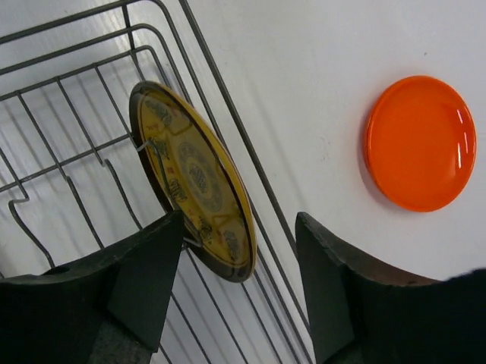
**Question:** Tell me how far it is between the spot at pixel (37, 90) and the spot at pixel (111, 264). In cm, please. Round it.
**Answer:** 23 centimetres

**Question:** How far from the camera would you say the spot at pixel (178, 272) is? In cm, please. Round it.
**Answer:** 28 centimetres

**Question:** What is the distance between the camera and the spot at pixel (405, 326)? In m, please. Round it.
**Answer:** 0.05 metres

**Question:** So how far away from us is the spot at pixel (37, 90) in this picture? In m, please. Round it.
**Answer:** 0.24 metres

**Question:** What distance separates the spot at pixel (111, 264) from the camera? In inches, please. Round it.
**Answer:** 3 inches

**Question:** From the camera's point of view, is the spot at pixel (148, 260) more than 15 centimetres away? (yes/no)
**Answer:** No

